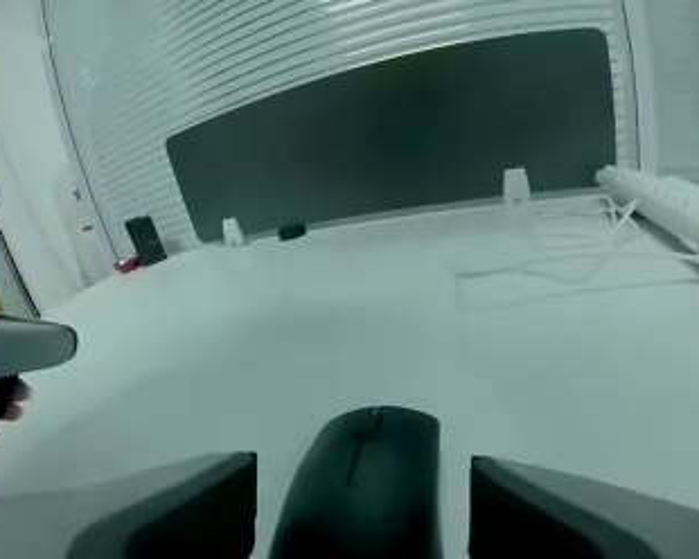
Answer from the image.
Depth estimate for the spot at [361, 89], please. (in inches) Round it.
19 inches
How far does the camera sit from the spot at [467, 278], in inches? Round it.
12 inches
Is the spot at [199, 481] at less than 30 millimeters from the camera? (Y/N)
N
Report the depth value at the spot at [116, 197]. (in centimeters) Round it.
78 centimeters
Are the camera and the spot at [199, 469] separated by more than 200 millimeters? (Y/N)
N
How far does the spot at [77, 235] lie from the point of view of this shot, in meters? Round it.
1.78 meters
